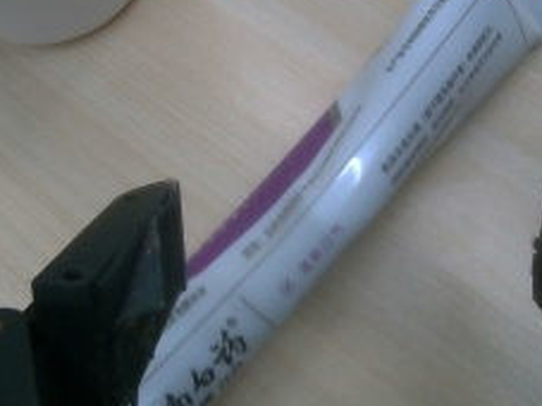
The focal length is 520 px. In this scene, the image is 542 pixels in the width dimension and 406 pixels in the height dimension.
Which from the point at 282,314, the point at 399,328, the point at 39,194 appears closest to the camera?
the point at 282,314

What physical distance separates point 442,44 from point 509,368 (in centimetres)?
8.6

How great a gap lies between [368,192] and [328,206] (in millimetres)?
11

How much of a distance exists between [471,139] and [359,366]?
0.072 meters

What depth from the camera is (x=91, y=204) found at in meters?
0.164

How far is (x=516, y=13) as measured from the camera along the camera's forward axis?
13.7 centimetres

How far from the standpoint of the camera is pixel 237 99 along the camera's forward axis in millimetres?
165

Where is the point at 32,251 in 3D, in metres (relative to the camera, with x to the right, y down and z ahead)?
(-0.071, 0.015, 0.163)

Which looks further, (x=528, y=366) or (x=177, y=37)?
(x=177, y=37)

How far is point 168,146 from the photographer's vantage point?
16.4 centimetres

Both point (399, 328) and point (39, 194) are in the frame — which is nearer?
point (399, 328)

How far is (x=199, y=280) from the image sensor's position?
127 mm

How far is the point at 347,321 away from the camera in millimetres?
142

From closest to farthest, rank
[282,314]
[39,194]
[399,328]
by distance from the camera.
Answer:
[282,314], [399,328], [39,194]

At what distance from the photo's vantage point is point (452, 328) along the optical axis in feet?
0.450

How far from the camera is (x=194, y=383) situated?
11.7 centimetres

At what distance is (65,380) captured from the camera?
0.070m

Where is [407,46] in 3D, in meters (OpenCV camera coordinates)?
(0.036, -0.041, 0.132)

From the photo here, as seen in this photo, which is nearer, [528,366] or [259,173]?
[528,366]

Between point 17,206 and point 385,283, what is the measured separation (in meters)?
0.115

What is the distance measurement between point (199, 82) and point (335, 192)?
70 millimetres

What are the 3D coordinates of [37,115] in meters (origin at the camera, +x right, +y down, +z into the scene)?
(-0.076, -0.029, 0.175)
